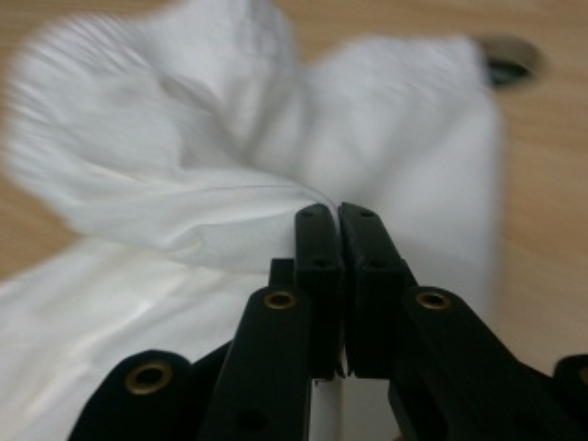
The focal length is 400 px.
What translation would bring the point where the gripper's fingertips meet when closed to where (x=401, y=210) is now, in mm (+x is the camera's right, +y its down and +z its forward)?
(41, -11, 73)

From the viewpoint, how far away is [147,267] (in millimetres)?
189

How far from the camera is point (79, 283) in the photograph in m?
0.20

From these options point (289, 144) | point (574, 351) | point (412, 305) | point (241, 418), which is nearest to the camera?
point (241, 418)

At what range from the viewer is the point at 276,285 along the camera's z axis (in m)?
0.08

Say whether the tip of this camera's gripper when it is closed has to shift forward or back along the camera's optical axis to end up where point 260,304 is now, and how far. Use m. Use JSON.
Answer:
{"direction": "back", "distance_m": 0.041}

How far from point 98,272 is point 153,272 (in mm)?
32

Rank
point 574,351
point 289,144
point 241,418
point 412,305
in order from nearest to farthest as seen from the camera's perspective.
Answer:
point 241,418, point 412,305, point 574,351, point 289,144

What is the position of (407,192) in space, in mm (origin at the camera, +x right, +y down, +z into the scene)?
(53, -13, 189)

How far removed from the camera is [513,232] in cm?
17.6

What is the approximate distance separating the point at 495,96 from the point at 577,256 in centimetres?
10.0

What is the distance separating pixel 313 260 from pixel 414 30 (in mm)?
242

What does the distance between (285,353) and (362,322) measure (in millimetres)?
24

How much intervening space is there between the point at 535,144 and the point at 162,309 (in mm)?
196

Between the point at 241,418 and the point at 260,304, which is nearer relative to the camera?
the point at 241,418

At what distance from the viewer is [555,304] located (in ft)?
0.51

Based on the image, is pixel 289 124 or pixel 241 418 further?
pixel 289 124

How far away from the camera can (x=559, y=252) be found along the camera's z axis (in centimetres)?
16.6

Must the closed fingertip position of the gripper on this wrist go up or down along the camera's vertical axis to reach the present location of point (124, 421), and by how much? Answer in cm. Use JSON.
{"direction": "down", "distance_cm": 1.9}

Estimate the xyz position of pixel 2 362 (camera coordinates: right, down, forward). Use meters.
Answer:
(-0.136, 0.067, 0.185)

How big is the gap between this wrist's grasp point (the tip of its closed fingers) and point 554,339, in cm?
10.4

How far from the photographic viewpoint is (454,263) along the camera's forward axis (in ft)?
0.56

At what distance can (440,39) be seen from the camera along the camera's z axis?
0.25 meters

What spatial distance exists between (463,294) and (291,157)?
4.20 inches

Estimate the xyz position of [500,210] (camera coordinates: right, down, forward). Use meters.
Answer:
(0.095, -0.005, 0.182)

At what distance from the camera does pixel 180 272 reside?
0.18 metres

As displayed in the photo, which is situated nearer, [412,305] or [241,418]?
[241,418]
